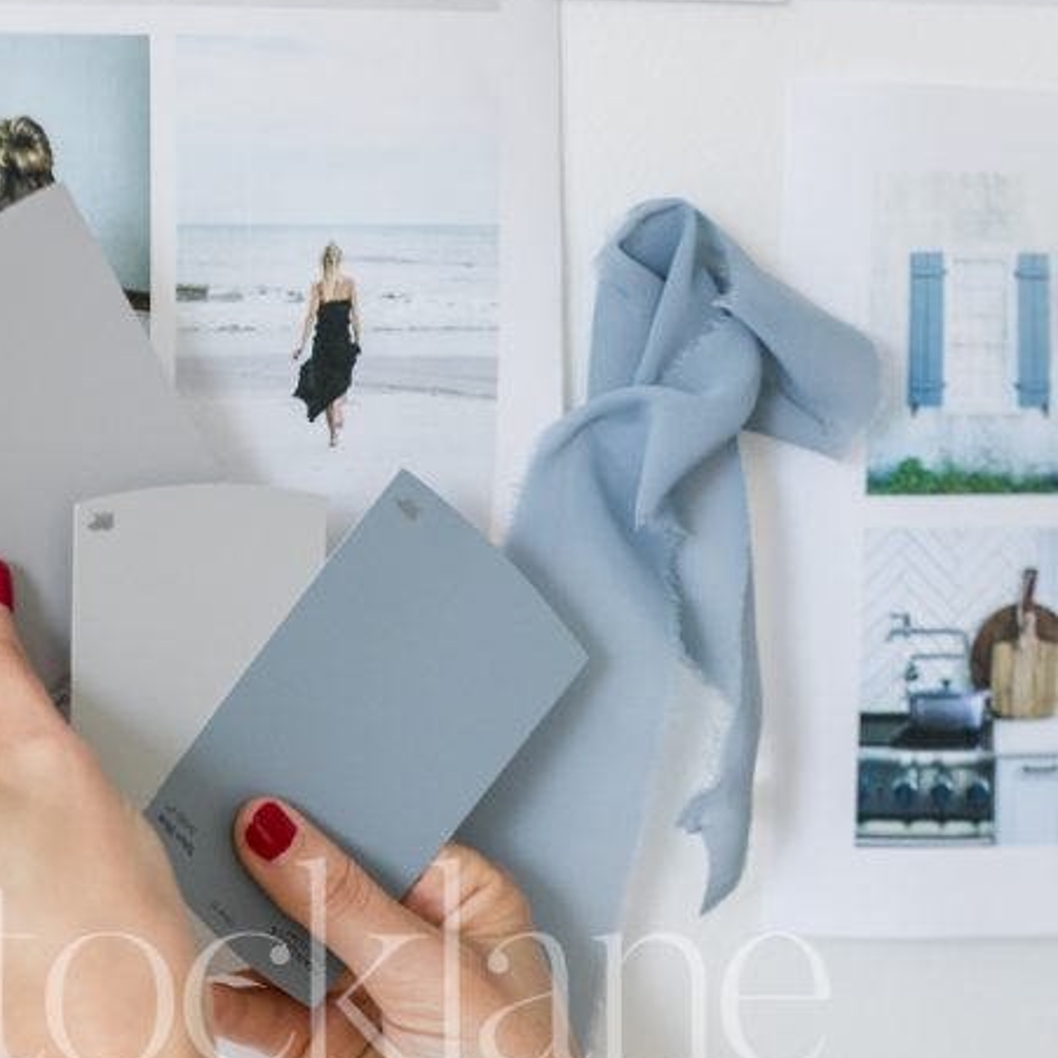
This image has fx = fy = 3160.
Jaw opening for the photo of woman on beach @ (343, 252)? 3.0 inches or so.
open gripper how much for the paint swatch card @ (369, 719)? 2.4 inches wide.
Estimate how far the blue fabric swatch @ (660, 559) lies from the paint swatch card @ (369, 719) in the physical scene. They're about 3.6 inches apart.
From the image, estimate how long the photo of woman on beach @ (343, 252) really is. I'd guess 4.9 inches.
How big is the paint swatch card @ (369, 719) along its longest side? I'd say 4.3 inches.
